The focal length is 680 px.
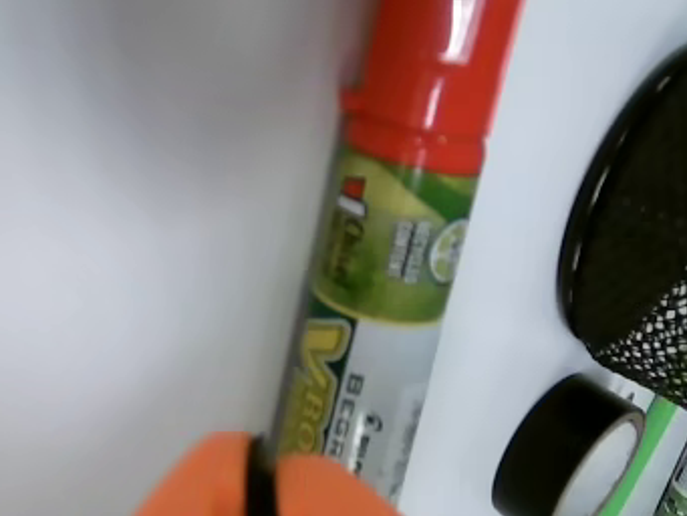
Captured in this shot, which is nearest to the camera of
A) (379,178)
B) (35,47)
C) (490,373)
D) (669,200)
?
(35,47)

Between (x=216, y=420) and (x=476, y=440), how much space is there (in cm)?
8.8

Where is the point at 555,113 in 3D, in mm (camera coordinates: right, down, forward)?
(40, -27, 133)

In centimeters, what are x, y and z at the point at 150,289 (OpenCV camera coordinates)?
(-2.5, 0.4, 8.6)

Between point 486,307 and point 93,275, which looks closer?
point 93,275

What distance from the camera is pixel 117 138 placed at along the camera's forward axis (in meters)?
0.08

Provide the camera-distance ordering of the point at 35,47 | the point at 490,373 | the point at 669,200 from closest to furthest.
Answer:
1. the point at 35,47
2. the point at 669,200
3. the point at 490,373

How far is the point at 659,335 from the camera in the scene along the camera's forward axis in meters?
0.15

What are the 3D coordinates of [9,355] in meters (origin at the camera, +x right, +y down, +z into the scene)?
(-0.038, 0.011, 0.078)

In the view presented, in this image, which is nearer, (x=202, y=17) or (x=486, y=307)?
(x=202, y=17)

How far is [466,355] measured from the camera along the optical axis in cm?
15.0

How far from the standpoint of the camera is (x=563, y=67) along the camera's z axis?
0.13m

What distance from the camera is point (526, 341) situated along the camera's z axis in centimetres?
16.7

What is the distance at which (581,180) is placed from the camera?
15.1 cm

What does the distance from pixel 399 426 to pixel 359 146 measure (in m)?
0.04

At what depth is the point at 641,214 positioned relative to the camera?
0.14 meters

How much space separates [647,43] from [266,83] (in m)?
0.10

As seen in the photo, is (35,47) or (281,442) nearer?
(35,47)

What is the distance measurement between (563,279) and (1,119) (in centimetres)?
12.6

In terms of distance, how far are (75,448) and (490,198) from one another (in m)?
0.08

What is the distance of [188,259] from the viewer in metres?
0.09

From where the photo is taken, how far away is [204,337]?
9.6cm

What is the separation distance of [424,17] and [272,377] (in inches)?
2.28
